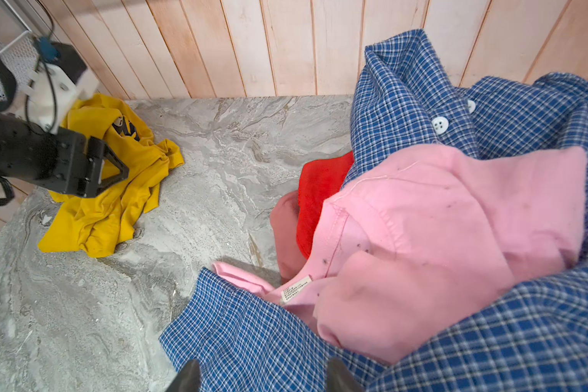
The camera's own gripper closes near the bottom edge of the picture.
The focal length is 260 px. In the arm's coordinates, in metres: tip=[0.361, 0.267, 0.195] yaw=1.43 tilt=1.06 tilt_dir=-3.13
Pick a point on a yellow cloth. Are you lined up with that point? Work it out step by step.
Yellow cloth: pixel (93, 222)
Going straight down, the gripper lands at: (302, 386)
Gap right in the image ~ -0.283 m
Gap up in the image ~ 0.196 m
Image right, in the arm's axes = (cos(yaw), sin(yaw)) = (cos(1.43), sin(1.43)) = (0.140, 0.990)
Image up, in the arm's axes = (-sin(yaw), cos(yaw)) = (-0.990, 0.140)
Move = gap right * image right + gap up * image up = -0.283 * (0.140, 0.990) + 0.196 * (-0.990, 0.140) = (-0.234, -0.253) m
Goal = tip + move = (0.361, 0.267) + (-0.234, -0.253) = (0.127, 0.014) m
Distance to move = sqrt((-0.234)**2 + (-0.253)**2) = 0.345 m
Lined up (within 0.02 m)? 0.345 >= 0.02, so no
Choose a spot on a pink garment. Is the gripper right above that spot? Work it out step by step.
Pink garment: pixel (445, 227)
Going straight down, the gripper lands at: (302, 386)
Gap right in the image ~ 0.102 m
Gap up in the image ~ 0.074 m
Image right, in the arm's axes = (cos(yaw), sin(yaw)) = (cos(1.43), sin(1.43)) = (0.140, 0.990)
Image up, in the arm's axes = (-sin(yaw), cos(yaw)) = (-0.990, 0.140)
Move = gap right * image right + gap up * image up = 0.102 * (0.140, 0.990) + 0.074 * (-0.990, 0.140) = (-0.059, 0.111) m
Goal = tip + move = (0.361, 0.267) + (-0.059, 0.111) = (0.302, 0.378) m
Distance to move = sqrt((-0.059)**2 + 0.111**2) = 0.126 m
Lined up (within 0.02 m)? 0.126 >= 0.02, so no
